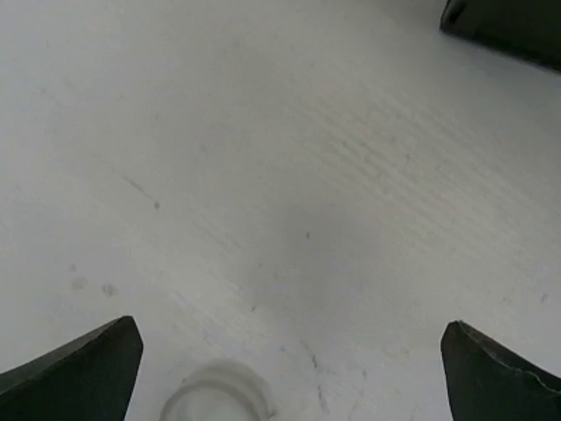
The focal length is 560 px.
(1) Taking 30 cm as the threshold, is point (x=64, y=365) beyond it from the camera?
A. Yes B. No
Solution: B.
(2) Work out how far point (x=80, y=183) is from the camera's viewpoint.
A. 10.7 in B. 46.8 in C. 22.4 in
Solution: A.
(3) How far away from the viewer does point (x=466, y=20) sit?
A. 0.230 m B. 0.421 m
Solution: A.
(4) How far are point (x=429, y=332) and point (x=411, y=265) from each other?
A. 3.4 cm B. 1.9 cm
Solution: A.
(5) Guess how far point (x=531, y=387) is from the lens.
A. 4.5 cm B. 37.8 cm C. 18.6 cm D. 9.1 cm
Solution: D.
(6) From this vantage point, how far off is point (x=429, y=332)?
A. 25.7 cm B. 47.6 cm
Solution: A.
